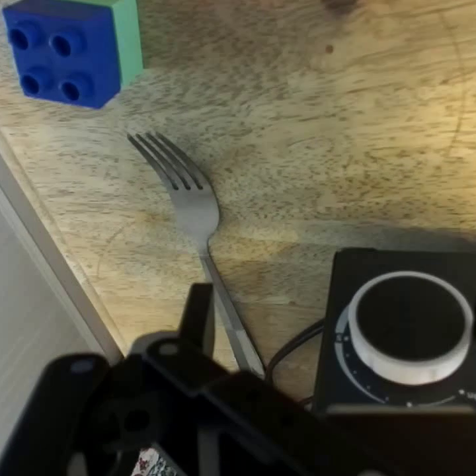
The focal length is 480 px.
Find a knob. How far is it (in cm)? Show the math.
Position in the image: (411, 316)
Edge pixels: (410, 271), (410, 385)
Size in pixels = 385 − 271 = 114 px
Physical size ≈ 4.4 cm
Depth = focal length × physical size ÷ size in pixels = 480 × 4.4 ÷ 114 = 18.5 cm
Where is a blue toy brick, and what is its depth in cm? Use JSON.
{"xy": [61, 35], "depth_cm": 16.5}
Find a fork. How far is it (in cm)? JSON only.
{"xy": [185, 180], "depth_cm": 24.9}
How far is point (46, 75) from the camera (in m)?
0.179
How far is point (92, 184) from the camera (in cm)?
27.3
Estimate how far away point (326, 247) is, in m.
0.261
